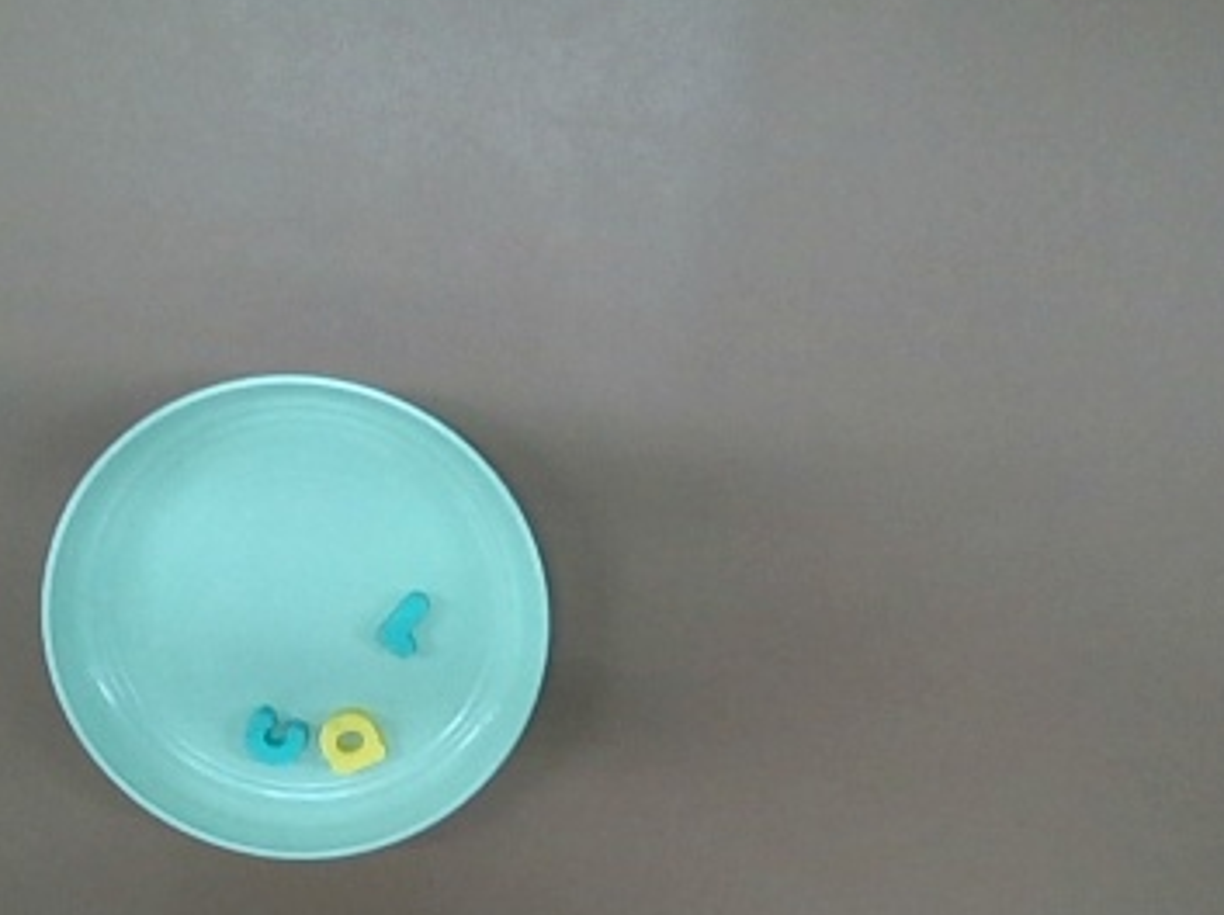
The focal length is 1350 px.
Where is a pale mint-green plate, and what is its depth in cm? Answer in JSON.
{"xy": [237, 552], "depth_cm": 54.1}
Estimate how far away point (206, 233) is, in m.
0.514
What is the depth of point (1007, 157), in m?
0.522
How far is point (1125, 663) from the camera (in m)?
0.576
